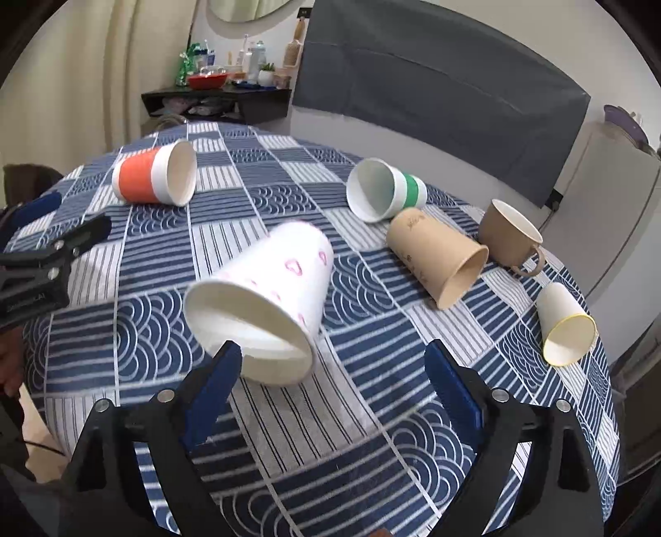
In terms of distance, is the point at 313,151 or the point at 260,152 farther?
the point at 313,151

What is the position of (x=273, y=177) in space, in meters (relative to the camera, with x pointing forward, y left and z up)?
(0.330, 0.078, 0.136)

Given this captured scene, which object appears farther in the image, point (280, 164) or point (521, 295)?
point (280, 164)

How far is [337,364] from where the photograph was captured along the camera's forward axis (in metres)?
0.161

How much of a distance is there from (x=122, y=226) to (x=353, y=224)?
26.1 cm

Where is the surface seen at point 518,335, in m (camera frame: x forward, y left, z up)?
(0.218, -0.209, -0.067)

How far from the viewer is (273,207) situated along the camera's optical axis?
276 millimetres

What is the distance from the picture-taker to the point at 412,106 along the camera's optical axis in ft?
2.481

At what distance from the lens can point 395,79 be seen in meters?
0.710

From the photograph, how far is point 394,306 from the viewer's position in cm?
21.0

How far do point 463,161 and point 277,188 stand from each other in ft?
2.750

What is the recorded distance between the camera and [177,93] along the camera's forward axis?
2.301 feet

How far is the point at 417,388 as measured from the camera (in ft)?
0.521

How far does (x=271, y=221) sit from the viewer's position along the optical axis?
256mm

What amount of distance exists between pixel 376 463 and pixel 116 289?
0.736 feet

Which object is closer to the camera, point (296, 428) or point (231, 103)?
point (296, 428)

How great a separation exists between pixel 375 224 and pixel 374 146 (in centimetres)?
77.5

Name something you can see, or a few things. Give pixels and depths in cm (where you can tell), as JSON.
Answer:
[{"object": "brown mug", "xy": [512, 236], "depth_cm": 26.8}, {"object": "green-banded cup", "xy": [384, 190], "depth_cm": 32.3}, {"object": "brown paper cup", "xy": [438, 256], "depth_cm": 19.4}, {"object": "small yellow-rimmed cup", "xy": [566, 322]}]
